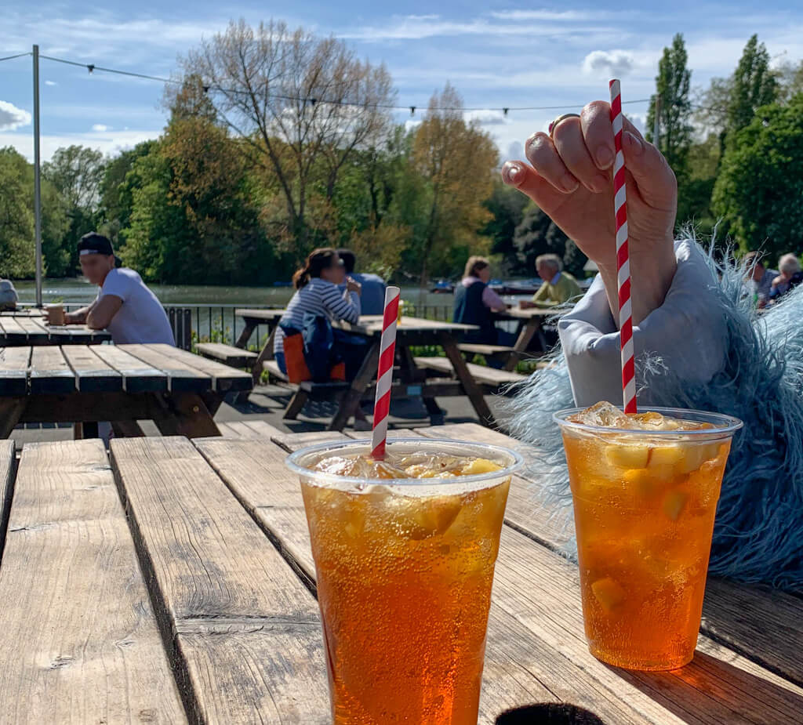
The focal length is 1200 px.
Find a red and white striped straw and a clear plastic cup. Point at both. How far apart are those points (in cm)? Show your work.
Red and white striped straw: at (622, 257), depth ≈ 63.7 cm
Clear plastic cup: at (645, 533), depth ≈ 58.7 cm
Offset in the image plane ≈ 14.0 cm
Depth offset = 63.7 - 58.7 = 5.0 cm
Straight-line distance = sqrt(offset in the image plane^2 + depth offset^2) = sqrt(14.0^2 + 5.0^2) = 14.9 cm
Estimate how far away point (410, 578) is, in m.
0.516
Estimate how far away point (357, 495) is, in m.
0.519
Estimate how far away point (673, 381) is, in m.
0.740
